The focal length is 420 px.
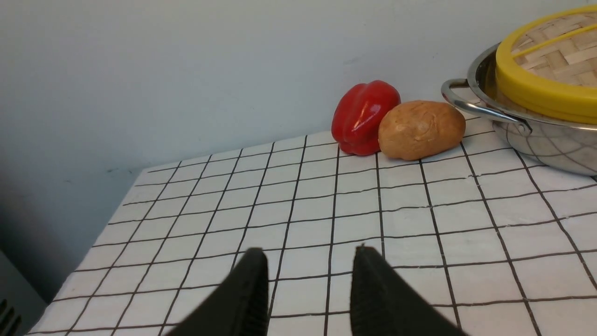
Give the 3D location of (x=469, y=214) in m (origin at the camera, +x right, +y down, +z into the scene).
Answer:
(0.149, 0.037, 0.372)

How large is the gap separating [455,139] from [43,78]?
532 mm

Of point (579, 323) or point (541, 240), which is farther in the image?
point (541, 240)

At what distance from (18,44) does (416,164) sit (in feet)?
1.72

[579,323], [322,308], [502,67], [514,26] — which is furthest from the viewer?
[514,26]

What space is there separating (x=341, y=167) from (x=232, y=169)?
15.1 centimetres

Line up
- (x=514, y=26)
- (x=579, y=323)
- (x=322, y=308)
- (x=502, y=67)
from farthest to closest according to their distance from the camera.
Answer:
(x=514, y=26) > (x=502, y=67) > (x=322, y=308) > (x=579, y=323)

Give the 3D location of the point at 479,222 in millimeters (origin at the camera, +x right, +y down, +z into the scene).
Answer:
(153, 42, 360)

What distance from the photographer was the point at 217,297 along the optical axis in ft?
0.29

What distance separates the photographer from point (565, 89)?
0.35 metres

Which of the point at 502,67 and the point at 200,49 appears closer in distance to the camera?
the point at 502,67

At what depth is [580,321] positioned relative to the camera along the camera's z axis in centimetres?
26.6

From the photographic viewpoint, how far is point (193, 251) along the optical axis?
0.42m

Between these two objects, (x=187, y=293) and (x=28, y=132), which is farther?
(x=28, y=132)

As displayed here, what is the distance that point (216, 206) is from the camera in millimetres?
483

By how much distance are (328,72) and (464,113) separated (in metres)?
0.18

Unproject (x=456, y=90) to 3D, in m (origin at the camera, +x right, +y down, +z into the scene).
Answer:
(0.165, -0.087, 0.444)

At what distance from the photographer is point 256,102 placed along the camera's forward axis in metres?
0.57

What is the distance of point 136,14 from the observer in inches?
20.45

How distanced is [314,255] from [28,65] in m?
0.47

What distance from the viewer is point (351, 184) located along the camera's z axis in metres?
0.46

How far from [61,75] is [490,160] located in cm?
54.4

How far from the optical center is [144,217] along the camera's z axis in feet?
1.65
